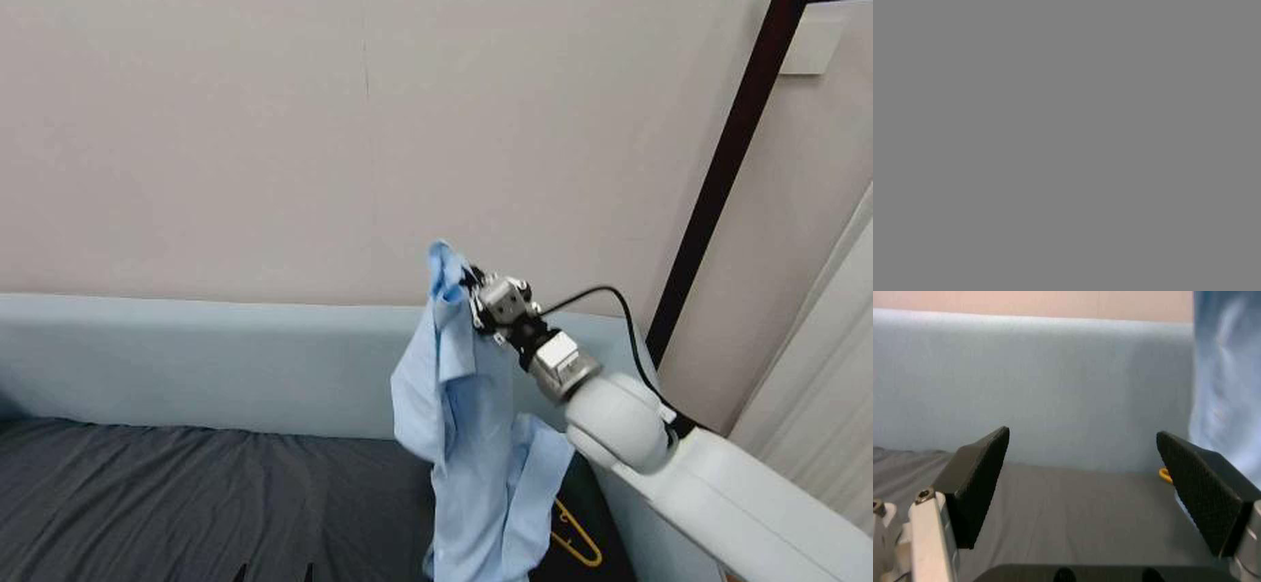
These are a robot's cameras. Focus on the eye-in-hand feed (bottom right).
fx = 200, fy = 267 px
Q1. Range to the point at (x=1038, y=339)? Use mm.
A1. Maybe 608 mm.

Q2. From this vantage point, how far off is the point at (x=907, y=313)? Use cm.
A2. Estimated at 62.6 cm.

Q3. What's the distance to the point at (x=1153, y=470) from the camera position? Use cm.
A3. Depth: 69.9 cm.

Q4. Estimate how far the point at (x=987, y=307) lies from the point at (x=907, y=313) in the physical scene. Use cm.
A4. It comes to 24.4 cm.

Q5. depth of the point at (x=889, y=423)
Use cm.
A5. Depth: 72.5 cm.

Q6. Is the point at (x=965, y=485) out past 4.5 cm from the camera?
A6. Yep.

